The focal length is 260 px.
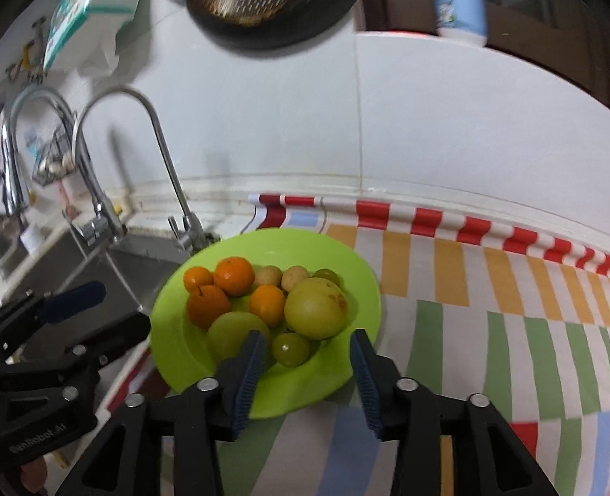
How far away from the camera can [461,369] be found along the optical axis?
0.16 meters

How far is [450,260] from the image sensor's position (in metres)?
0.26

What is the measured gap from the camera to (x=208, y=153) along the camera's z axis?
363 millimetres

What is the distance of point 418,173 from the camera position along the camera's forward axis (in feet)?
0.92

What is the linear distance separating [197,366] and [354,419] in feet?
0.42

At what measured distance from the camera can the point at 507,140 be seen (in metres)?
0.21

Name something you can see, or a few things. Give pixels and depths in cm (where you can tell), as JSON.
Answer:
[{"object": "lime green plate", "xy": [336, 264]}, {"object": "striped mat", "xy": [489, 335], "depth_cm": 18.0}]

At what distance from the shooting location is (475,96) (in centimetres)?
19.5

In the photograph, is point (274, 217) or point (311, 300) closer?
point (311, 300)

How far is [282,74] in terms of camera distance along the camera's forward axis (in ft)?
0.84

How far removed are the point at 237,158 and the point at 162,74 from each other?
0.20 meters

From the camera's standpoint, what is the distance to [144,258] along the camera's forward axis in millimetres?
374

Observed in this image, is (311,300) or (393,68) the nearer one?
(311,300)

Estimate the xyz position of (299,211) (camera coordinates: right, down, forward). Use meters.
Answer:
(-0.008, -0.051, 0.355)

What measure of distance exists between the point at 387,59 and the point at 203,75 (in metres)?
0.24

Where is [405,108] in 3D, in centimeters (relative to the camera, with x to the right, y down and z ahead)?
(11.0, -15.7, 23.9)

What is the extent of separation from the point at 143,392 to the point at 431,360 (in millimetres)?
252

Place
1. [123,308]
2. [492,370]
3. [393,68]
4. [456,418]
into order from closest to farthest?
1. [456,418]
2. [492,370]
3. [393,68]
4. [123,308]
